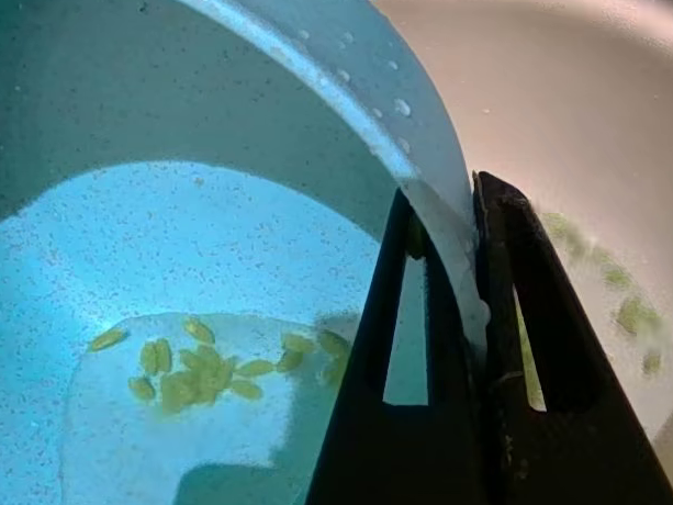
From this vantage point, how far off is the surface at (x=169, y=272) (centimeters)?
14.7 cm.
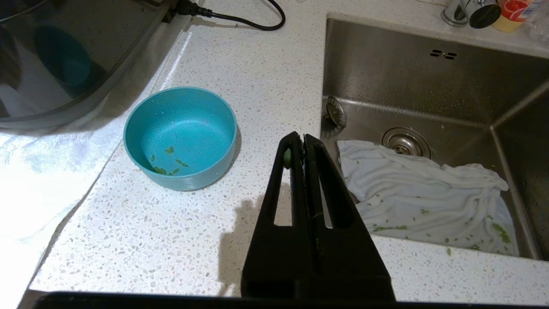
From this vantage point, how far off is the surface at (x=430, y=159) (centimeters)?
59.4 cm.
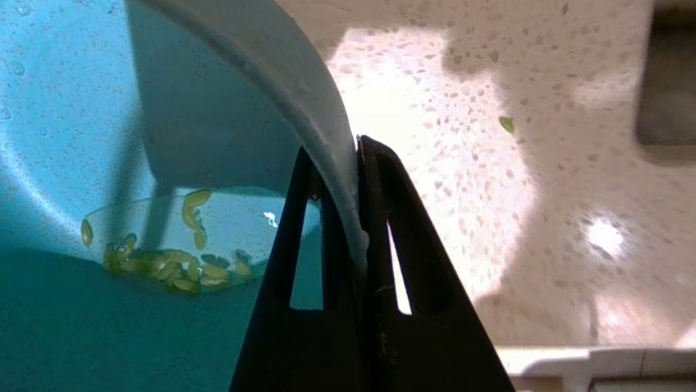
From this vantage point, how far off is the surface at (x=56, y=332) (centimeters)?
14.2 cm.
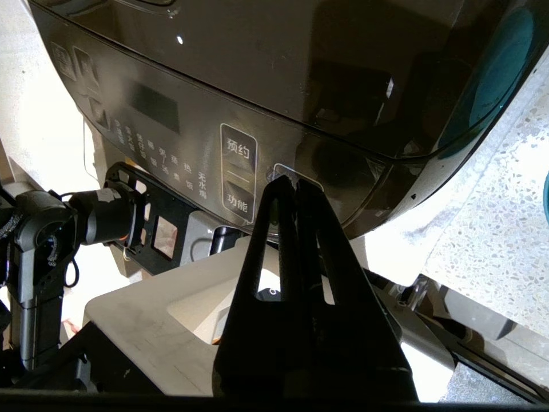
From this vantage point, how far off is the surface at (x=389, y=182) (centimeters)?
11.6 cm.
